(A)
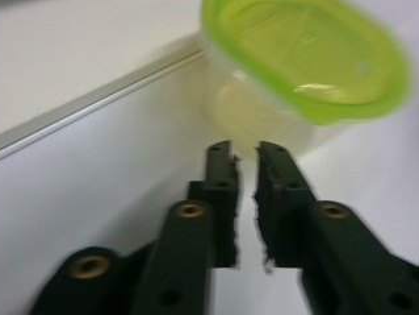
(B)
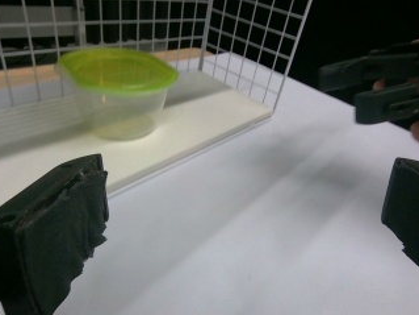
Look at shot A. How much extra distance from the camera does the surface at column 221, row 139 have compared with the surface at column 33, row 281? From the camera, the surface at column 221, row 139 is more distant than the surface at column 33, row 281 by 53 millimeters.
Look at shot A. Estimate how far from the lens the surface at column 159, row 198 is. Along the camera's viewing axis, the surface at column 159, row 198 is 132 millimeters out.
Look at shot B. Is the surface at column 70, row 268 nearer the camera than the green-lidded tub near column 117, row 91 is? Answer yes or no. yes
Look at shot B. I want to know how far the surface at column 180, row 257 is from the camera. In camera coordinates, the surface at column 180, row 257 has a depth of 211 millimeters.
